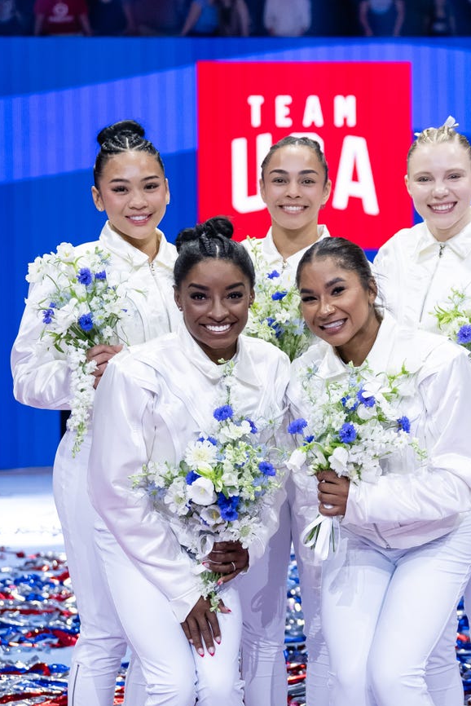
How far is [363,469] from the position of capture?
326cm

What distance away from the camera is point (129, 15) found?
1094 cm

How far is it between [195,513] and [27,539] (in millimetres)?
4624

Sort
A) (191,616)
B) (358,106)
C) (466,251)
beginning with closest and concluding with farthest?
(191,616)
(466,251)
(358,106)

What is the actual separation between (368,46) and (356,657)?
7690 mm

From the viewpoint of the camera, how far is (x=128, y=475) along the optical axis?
3312 millimetres

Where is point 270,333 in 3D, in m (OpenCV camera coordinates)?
(0.10, -0.06, 3.83)

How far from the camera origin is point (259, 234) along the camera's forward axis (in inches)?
396

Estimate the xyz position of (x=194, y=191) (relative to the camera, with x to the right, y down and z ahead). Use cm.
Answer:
(-32, -125, 1033)

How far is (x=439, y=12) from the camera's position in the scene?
36.1 ft

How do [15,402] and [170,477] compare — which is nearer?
[170,477]

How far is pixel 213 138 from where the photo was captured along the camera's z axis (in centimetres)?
1007

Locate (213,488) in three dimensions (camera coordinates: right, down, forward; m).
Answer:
(-0.05, 0.33, 3.26)

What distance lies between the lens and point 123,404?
11.0ft

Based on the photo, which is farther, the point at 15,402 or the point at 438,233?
the point at 15,402

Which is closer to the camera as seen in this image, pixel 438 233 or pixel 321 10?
pixel 438 233

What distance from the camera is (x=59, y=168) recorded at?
10.3 m

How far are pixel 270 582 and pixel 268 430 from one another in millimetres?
523

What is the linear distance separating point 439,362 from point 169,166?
7214mm

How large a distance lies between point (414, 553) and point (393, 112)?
281 inches

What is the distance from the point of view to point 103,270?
3670 millimetres

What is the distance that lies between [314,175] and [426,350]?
86 centimetres

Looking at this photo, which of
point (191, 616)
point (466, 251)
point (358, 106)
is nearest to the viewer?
point (191, 616)
